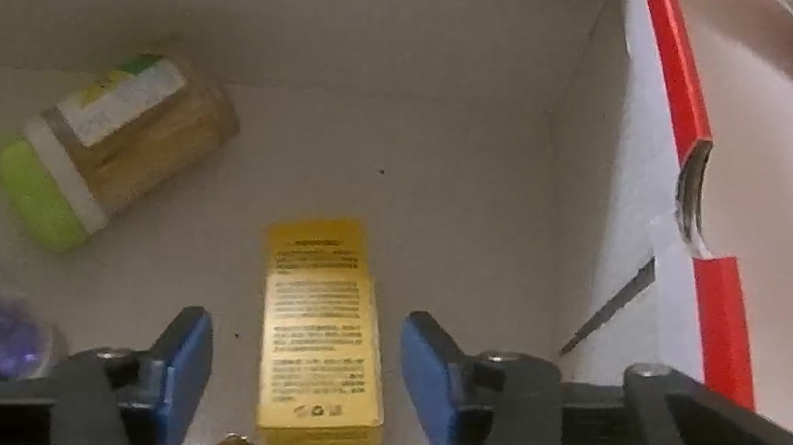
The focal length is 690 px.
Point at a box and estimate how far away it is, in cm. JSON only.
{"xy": [321, 415], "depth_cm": 16.3}
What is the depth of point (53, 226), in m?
0.210
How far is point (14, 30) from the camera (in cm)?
25.6
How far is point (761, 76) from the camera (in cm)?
27.1
